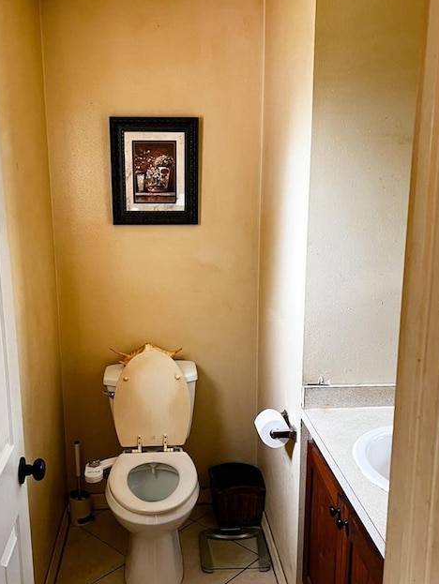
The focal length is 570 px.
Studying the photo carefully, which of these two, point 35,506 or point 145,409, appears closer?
point 35,506

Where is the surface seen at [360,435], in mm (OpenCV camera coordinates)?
(447, 457, 1817)

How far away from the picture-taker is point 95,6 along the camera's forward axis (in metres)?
2.43

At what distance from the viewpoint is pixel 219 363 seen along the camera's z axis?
2789 mm

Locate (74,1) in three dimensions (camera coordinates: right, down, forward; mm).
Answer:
(-614, -1228, 2412)

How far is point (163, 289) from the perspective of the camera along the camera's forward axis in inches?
106

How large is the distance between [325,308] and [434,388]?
1.27 metres

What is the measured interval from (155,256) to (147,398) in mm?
660

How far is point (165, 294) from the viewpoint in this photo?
106 inches

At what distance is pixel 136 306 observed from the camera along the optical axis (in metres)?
2.69

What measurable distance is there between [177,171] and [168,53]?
50 cm

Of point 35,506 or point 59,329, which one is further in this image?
point 59,329

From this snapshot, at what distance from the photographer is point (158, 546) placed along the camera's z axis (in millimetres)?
2279

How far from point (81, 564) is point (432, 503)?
2.16 meters

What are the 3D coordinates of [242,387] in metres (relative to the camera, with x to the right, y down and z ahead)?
(0.11, 0.48, 2.84)

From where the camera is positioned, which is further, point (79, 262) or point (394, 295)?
point (79, 262)

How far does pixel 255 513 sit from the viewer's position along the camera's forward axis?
2.65 metres

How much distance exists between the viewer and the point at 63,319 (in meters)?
2.65

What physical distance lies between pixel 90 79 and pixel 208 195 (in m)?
0.72

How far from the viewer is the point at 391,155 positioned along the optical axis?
75.5 inches

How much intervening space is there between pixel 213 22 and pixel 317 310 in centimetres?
139
